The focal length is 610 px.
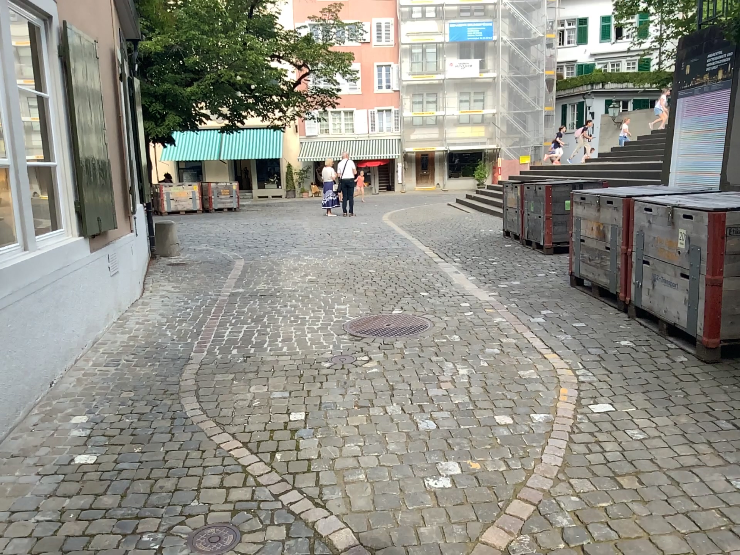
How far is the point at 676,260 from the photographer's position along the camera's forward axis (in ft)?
13.3

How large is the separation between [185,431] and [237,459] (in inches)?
17.9

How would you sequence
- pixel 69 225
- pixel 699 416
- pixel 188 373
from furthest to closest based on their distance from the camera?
pixel 69 225
pixel 188 373
pixel 699 416

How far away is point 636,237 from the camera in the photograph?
470 cm

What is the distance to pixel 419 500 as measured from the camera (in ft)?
8.15

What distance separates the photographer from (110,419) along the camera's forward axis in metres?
3.27

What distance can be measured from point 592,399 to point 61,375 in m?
3.17

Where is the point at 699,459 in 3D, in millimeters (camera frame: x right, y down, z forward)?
(1471, 797, 2689)

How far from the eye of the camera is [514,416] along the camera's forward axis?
323 cm

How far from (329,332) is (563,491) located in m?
2.61

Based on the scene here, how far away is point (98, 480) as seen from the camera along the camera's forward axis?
2.67 m

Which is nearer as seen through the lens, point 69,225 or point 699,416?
point 699,416

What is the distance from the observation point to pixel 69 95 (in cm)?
431

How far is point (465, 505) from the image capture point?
243cm

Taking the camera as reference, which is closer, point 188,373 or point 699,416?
point 699,416

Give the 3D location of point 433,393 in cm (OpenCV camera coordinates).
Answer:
(41, 67, 357)

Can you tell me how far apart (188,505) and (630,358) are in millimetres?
2905

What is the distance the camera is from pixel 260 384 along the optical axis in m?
3.79

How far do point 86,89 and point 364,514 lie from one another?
12.6 feet

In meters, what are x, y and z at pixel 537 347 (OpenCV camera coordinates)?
(1.23, 0.49, 4.32)

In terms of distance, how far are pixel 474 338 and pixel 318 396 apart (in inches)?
58.5

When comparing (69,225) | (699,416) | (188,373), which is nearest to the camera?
(699,416)
